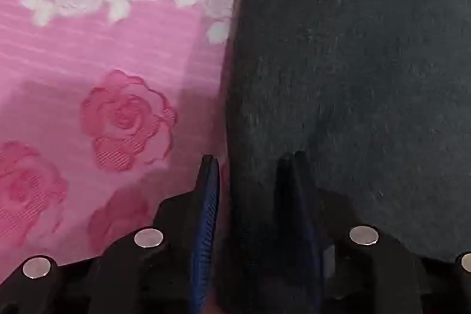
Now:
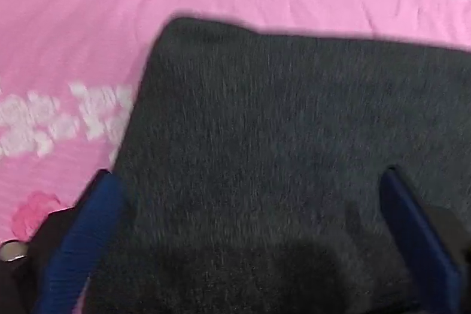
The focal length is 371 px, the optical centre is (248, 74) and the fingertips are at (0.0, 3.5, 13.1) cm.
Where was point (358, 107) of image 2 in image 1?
out of view
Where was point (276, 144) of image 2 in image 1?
[416, 65]
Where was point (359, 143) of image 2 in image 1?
out of view
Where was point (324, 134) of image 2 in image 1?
[455, 66]
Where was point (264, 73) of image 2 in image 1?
out of view
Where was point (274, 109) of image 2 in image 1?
[412, 26]
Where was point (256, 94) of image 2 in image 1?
[392, 5]
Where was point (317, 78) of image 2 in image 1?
[441, 3]
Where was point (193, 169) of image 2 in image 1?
[334, 78]
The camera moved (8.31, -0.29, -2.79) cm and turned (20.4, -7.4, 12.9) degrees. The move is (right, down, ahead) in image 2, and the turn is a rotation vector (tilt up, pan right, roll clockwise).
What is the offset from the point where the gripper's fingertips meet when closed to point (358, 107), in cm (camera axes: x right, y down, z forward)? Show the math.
Match in image 1: out of view, so can't triangulate
Depth ≈ 18.4 cm
Right of the camera ≈ 5.7 cm
Down from the camera ≈ 1.7 cm
Offset = (right, down, depth) − fingertips = (5.7, 1.7, 18.4) − (0.0, 3.5, 13.1) = (5.7, -1.8, 5.3) cm
Between the fingers? no
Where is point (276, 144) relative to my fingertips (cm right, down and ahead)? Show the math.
Match in image 1: (416, 65)
Lens distortion: large, but it mostly cancels out here
Without the rotation = (416, 65) rotated by (-20.4, 7.4, -12.9) degrees = (494, 156)
Parallax in x = 494 − 276 = 218 px
Pixels from centre = 494 − 248 = 246 px
Depth = (focal length × move right − pixels from centre × move ahead) / parallax = (371 × 8.31 − 246 × (-2.79)) / 218 = (3083.01 − (-686.34)) / 218 = 3769.35 / 218 = 17.3 cm
Right of the camera = (x − centre x) × depth / focal length = (276 − 248) × 17.3 / 371 = 1.3 cm
Down from the camera = (y − centre y) × depth / focal length = (144 − 74) × 17.3 / 371 = 3.3 cm
Offset = (right, down, depth) − fingertips = (1.3, 3.3, 17.3) − (0.0, 3.5, 13.1) = (1.3, -0.2, 4.2) cm
Between the fingers? no
